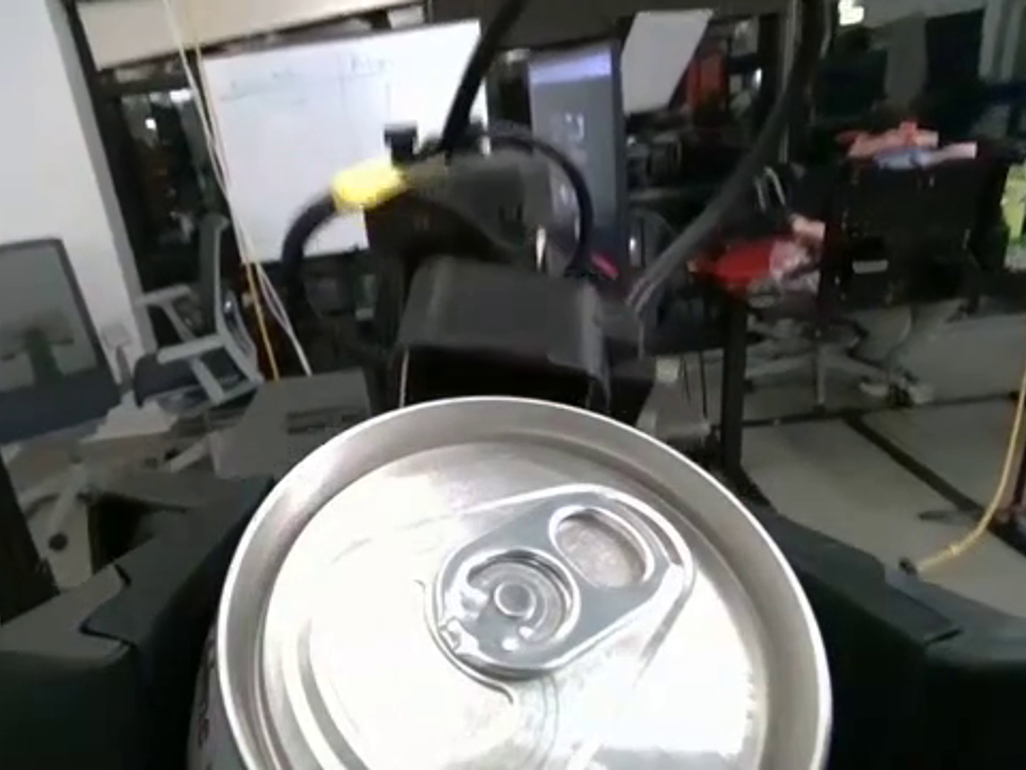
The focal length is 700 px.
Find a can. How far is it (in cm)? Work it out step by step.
Position in the image: (511, 599)
Edge pixels: (227, 583), (796, 583)
Size in pixels = 796 - 227 = 569 px
True size ≈ 6.6 cm
Distance from the camera = focal length × true size / size in pixels = 700 × 6.6 / 569 = 8.1 cm
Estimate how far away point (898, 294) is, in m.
2.012
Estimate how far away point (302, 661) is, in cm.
8.0
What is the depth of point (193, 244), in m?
3.421
